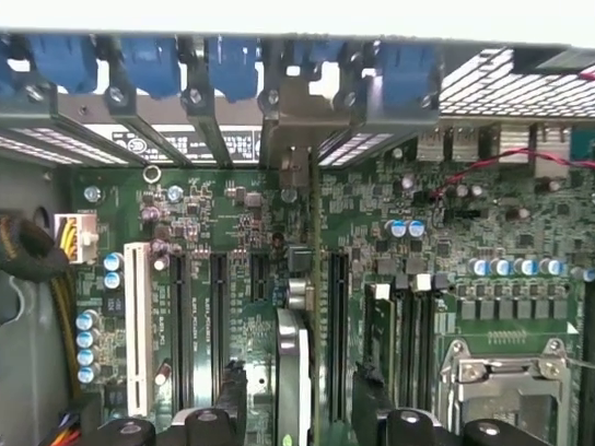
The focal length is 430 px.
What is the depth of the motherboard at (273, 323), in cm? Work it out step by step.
Actual span: about 27.3 cm
Edges: (77, 337), (585, 303)
Span in pixels = sqrt((585 - 77)^2 + (337 - 303)^2) = 509 px
Distance = focal length * actual span / span in pixels = 430 * 27.3 / 509 = 23.1 cm
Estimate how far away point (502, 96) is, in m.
0.16
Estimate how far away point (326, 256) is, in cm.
22.6
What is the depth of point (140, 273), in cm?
21.2
